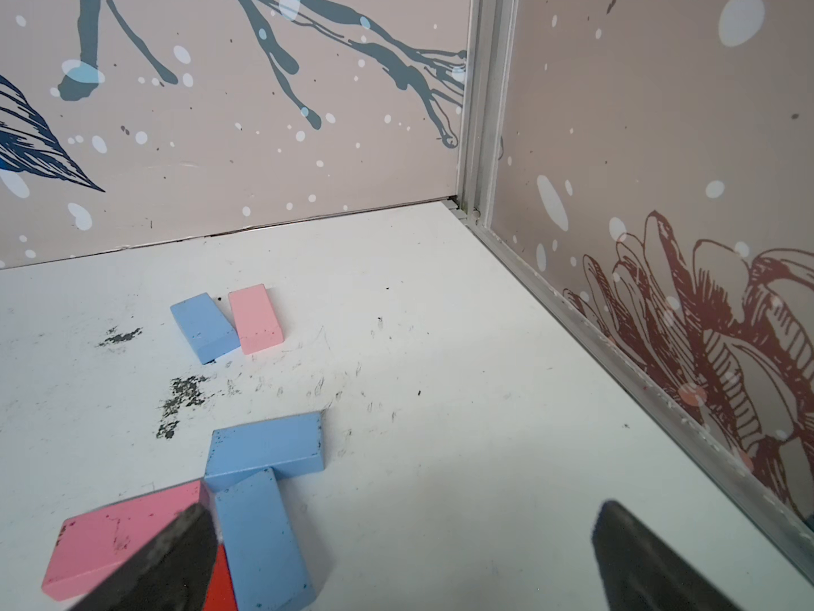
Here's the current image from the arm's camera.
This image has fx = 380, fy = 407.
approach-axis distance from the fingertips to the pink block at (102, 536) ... 1.9 in
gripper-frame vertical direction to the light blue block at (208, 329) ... down
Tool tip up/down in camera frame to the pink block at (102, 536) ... down
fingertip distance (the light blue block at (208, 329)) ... 9.4 in
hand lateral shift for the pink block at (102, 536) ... left 5.5 in
